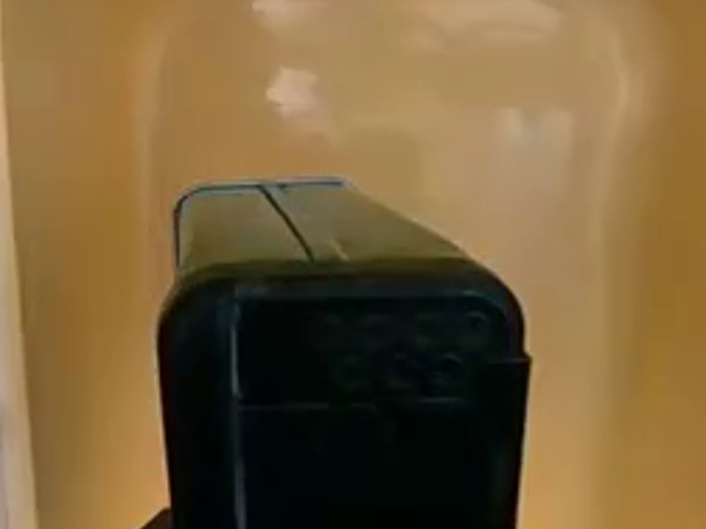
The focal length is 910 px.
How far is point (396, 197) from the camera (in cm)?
20.2
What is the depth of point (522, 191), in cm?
20.3
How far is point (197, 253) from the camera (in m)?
0.08
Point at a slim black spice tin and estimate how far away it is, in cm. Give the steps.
Location: (340, 527)
Edges: (173, 519), (517, 499)
Span in the image = √((517 − 173)² + (519 − 499)²) = 345 px
Physical span ≈ 2.9 cm
Distance = focal length × physical span ÷ span in the image = 910 × 2.9 ÷ 345 = 7.6 cm
